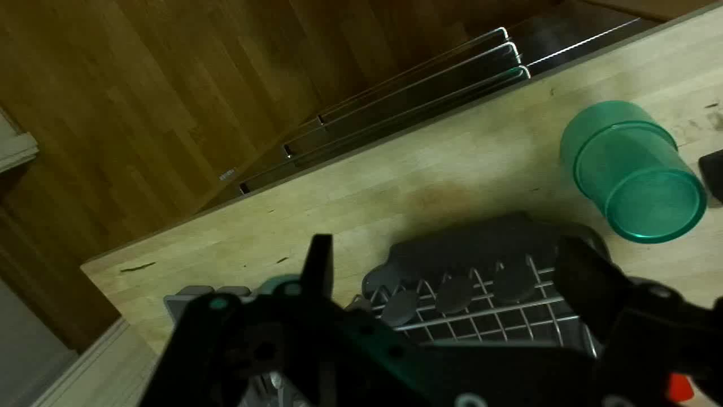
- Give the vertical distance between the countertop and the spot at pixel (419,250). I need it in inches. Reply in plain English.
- It's 0.9 in up.
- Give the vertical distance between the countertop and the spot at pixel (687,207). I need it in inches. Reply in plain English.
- It's 5.4 in up.
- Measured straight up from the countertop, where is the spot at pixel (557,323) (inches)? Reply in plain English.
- It's 2.3 in up.
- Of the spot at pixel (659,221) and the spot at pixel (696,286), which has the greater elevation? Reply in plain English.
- The spot at pixel (659,221) is higher.
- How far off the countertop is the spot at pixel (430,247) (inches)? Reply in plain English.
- Its height is 1.0 in.
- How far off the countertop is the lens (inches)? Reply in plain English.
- It's 17.6 in up.
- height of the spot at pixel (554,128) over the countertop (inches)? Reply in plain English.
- Its height is 0.0 in.
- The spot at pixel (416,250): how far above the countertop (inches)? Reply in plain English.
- It's 0.9 in up.
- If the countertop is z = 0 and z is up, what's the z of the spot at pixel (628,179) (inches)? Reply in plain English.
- Its height is 4.9 in.
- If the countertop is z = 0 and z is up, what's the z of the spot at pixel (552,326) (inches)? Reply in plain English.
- It's 2.3 in up.
